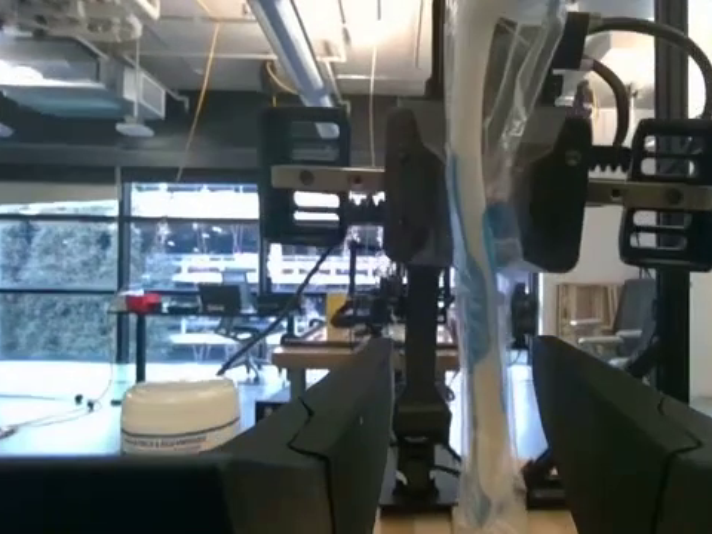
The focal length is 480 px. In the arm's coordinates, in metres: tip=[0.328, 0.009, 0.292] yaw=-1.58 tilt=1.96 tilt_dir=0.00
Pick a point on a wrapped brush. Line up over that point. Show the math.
Wrapped brush: at (481, 298)
Spot straight below the gripper: (470, 355)
Offset right in the picture ≈ 0.002 m
Offset up in the picture ≈ -0.002 m
Picture right, in the arm's axes = (cos(yaw), sin(yaw)) = (cos(-1.58), sin(-1.58)) = (-0.009, -1.000)
Picture up, in the arm's axes = (-sin(yaw), cos(yaw)) = (1.000, -0.009)
Move = offset right × picture right + offset up × picture up = 0.002 × (-0.009, -1.000) + (-0.002) × (1.000, -0.009) = (-0.002, -0.002) m
Goal = tip + move = (0.328, 0.009) + (-0.002, -0.002) = (0.326, 0.007) m
Distance to move = √((-0.002)² + (-0.002)²) = 0.003 m
Lined up before moving (within 0.02 m)? 0.003 < 0.02, so yes
